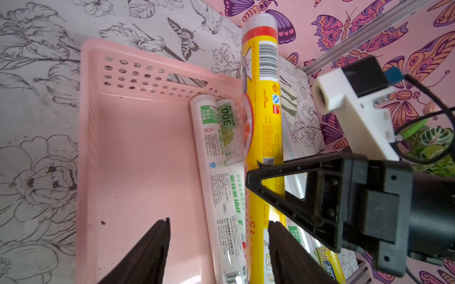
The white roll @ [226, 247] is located 166mm from the end effector's fingertips.
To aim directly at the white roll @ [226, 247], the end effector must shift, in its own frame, down.
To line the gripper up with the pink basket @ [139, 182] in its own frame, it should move 113mm to the left and 64mm down.
